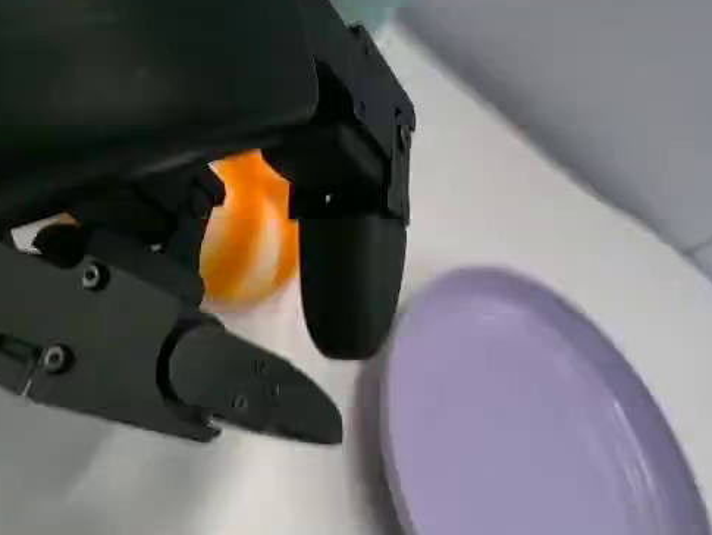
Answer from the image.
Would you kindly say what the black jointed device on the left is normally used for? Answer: Gripping and picking up objects
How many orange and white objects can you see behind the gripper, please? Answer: Just one
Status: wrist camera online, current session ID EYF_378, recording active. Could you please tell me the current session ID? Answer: EYF_378
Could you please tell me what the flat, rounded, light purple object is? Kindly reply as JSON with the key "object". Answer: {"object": "plate"}
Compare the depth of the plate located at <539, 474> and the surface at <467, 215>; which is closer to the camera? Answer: plate located at <539, 474>
